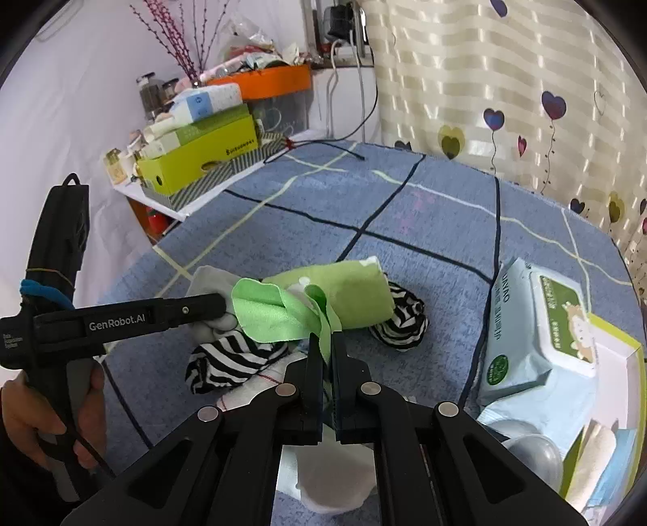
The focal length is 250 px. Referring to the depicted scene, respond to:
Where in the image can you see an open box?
(614, 363)

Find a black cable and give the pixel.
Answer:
(347, 151)

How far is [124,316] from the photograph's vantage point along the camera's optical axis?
9.4cm

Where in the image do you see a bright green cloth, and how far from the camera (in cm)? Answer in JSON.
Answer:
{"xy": [278, 313], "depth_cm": 12.7}

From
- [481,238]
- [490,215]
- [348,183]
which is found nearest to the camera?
[481,238]

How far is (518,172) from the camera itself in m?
0.384

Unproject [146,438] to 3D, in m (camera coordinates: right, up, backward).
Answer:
(-0.155, -0.143, -0.141)

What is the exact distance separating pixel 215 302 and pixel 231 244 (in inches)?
5.68

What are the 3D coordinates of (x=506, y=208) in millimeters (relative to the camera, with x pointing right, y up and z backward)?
(299, 107, -312)

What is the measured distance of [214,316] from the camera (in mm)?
172

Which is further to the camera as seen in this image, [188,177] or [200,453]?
[188,177]

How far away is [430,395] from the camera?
0.160m

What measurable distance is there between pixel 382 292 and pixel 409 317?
0.097 ft

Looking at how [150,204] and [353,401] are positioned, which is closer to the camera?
[353,401]

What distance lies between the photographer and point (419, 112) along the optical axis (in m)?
0.427

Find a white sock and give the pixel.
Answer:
(330, 482)

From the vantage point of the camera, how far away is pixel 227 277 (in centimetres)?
19.4

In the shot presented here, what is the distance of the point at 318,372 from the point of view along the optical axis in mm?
89

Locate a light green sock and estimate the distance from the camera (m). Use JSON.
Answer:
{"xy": [344, 290], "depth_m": 0.190}

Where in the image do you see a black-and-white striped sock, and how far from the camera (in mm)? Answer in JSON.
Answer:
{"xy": [231, 358], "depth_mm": 151}

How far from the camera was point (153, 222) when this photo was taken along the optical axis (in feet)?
2.686

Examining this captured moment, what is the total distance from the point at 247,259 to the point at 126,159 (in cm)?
81.6

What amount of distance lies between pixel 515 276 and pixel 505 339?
0.060 metres
